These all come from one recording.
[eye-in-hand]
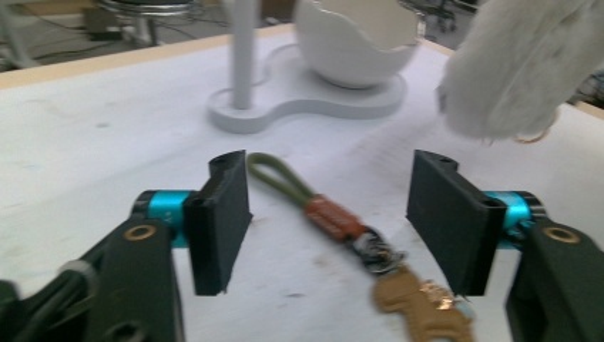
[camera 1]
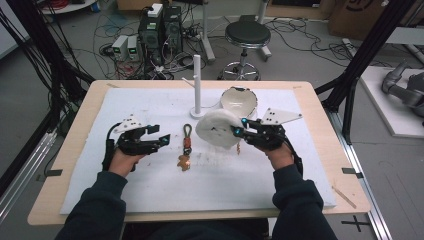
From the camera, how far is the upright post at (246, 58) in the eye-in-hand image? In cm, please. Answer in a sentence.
The depth at the upright post at (246, 58) in the eye-in-hand image is 25 cm.

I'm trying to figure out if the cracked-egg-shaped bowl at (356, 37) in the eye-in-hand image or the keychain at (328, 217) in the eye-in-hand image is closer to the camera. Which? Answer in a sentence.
Of the cracked-egg-shaped bowl at (356, 37) in the eye-in-hand image and the keychain at (328, 217) in the eye-in-hand image, the lower depth value goes to the keychain.

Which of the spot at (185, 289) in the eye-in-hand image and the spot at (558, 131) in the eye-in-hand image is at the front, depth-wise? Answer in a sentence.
When the spot at (185, 289) in the eye-in-hand image and the spot at (558, 131) in the eye-in-hand image are compared by distance to the camera, the closer is the spot at (185, 289) in the eye-in-hand image.

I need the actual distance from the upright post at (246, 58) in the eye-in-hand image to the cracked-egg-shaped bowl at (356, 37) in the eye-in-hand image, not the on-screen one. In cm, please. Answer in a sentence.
The direct distance between the upright post at (246, 58) in the eye-in-hand image and the cracked-egg-shaped bowl at (356, 37) in the eye-in-hand image works out to 10 cm.

